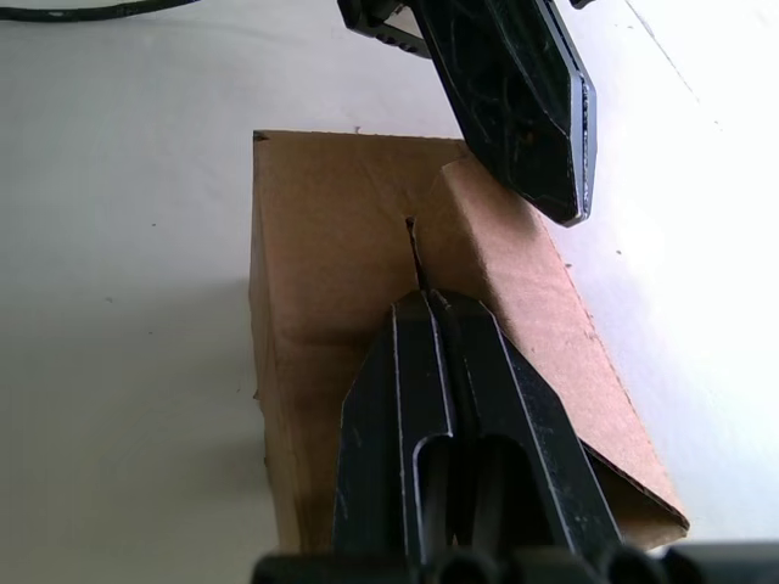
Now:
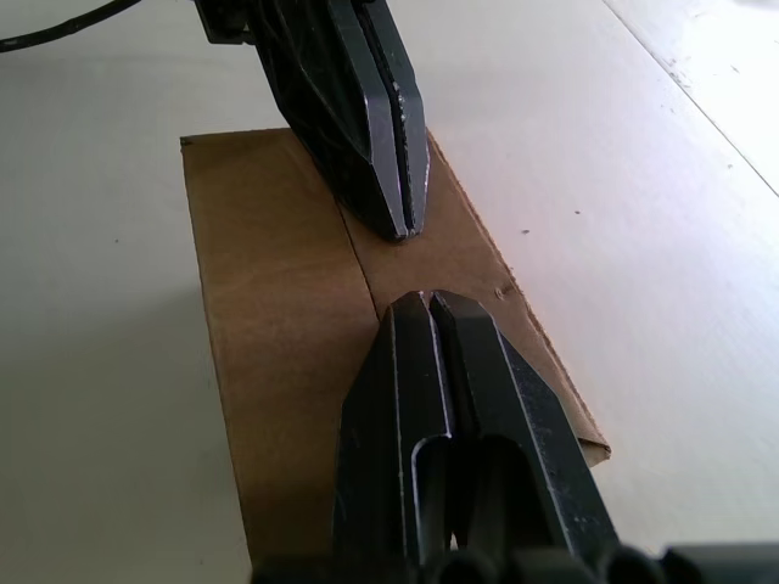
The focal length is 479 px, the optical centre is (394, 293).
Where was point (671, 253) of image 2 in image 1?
[720, 302]
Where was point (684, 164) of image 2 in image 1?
[736, 212]
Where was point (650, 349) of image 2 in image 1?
[696, 400]
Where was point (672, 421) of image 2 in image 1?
[715, 479]
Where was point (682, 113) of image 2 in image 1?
[735, 159]
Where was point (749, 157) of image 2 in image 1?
out of view
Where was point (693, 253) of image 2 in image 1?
[742, 305]
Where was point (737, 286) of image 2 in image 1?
out of view
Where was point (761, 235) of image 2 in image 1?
out of view
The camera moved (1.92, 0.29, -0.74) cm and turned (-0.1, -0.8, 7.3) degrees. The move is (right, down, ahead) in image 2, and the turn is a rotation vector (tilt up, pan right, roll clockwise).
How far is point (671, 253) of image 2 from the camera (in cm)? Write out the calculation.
Match in image 1: (720, 302)
Lens distortion: small
With the camera's turn undone = (720, 302) rotated by (0.1, 0.8, -7.3) degrees = (728, 259)
Parallax in x = 728 − 671 = 57 px
Pixels from centre = 728 − 394 = 334 px
Depth = (focal length × move right − pixels from centre × move ahead) ÷ parallax = (479 × 1.92 − 334 × (-0.74)) ÷ 57 = (919.68 − (-247.16)) ÷ 57 = 1166.84 ÷ 57 = 20.5 cm
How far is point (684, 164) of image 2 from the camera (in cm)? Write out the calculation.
Match in image 1: (736, 212)
Lens distortion: small
With the camera's turn undone = (736, 212) rotated by (0.1, 0.8, -7.3) degrees = (733, 167)
Parallax in x = 733 − 684 = 49 px
Pixels from centre = 733 − 394 = 339 px
Depth = (focal length × move right − pixels from centre × move ahead) ÷ parallax = (479 × 1.92 − 339 × (-0.74)) ÷ 49 = (919.68 − (-250.86)) ÷ 49 = 1170.54 ÷ 49 = 23.9 cm
